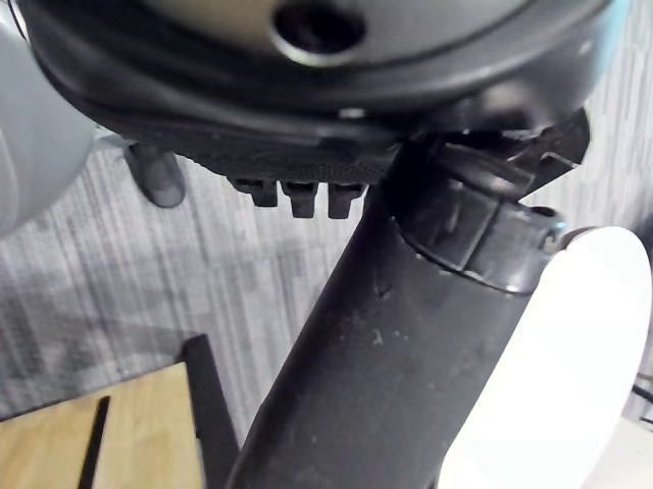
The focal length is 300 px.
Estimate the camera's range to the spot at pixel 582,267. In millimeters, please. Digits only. 486
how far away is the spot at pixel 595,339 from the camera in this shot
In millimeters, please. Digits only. 587
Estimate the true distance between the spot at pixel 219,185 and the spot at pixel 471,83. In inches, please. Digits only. 23.7
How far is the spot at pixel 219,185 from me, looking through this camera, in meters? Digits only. 0.574
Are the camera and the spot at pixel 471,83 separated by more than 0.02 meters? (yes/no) yes
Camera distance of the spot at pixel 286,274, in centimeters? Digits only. 67.2
